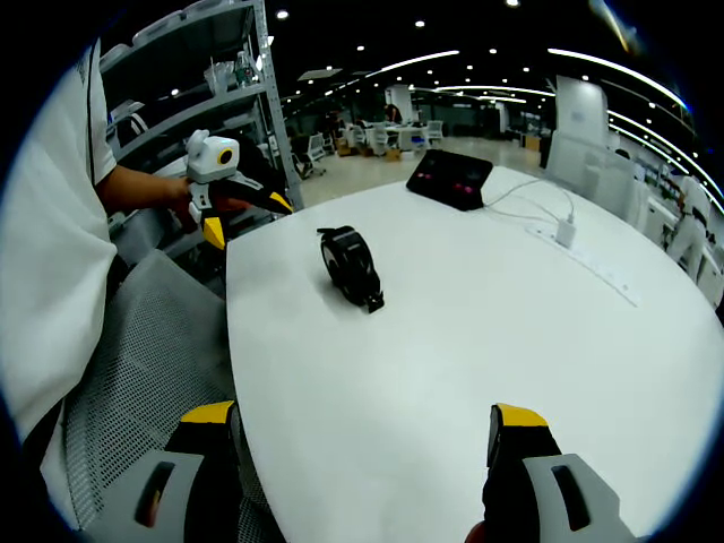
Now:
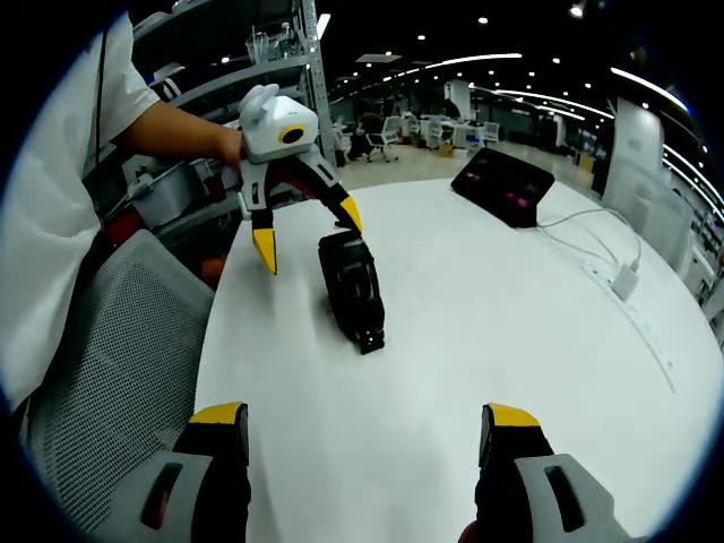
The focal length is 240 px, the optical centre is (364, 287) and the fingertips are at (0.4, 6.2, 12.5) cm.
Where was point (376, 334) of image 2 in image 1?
[376, 296]
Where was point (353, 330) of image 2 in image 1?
[360, 297]
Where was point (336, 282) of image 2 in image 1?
[343, 260]
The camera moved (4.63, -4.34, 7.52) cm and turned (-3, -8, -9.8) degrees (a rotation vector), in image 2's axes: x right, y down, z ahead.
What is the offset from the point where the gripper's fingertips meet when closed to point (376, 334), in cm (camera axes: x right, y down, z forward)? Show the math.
In image 1: (376, 296)
Lens distortion: small
Without the rotation = (376, 296) rotated by (3, 8, 9.8) degrees = (409, 288)
Disparity in y = 288 − 334 = -46 px
Pixels from centre = 288 − 287 = 1 px
Depth = (focal length × move down − pixels from centre × move ahead) ÷ disparity = (240 × (-4.34) − 1 × 7.52) ÷ (-46) = (-1041.6 − 7.52) ÷ (-46) = -1049.12 ÷ (-46) = 22.8 cm
Right of the camera = (x − centre x) × depth ÷ focal length = (376 − 364) × 22.8 ÷ 240 = 1.1 cm
Down from the camera = (y − centre y) × depth ÷ focal length = (334 − 287) × 22.8 ÷ 240 = 4.5 cm
From the fingertips = (right, down, depth) − fingertips = (1.1, 4.5, 22.8) − (0.4, 6.2, 12.5) = (0.7, -1.7, 10.3) cm
Is that point where the fingertips would close? no
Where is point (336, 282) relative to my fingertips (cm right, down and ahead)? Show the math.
In image 1: (343, 260)
Lens distortion: small
Without the rotation = (343, 260) rotated by (3, 8, 9.8) degrees = (382, 247)
Disparity in x = 382 − 336 = 46 px
Pixels from centre = 382 − 364 = 18 px
Depth = (focal length × move right − pixels from centre × move ahead) ÷ disparity = (240 × 4.63 − 18 × 7.52) ÷ 46 = (1111.2 − 135.36) ÷ 46 = 975.84 ÷ 46 = 21.2 cm
Right of the camera = (x − centre x) × depth ÷ focal length = (336 − 364) × 21.2 ÷ 240 = -2.5 cm
Down from the camera = (y − centre y) × depth ÷ focal length = (282 − 287) × 21.2 ÷ 240 = -0.4 cm
From the fingertips = (right, down, depth) − fingertips = (-2.5, -0.4, 21.2) − (0.4, 6.2, 12.5) = (-2.9, -6.6, 8.7) cm
Is that point where the fingertips would close? no
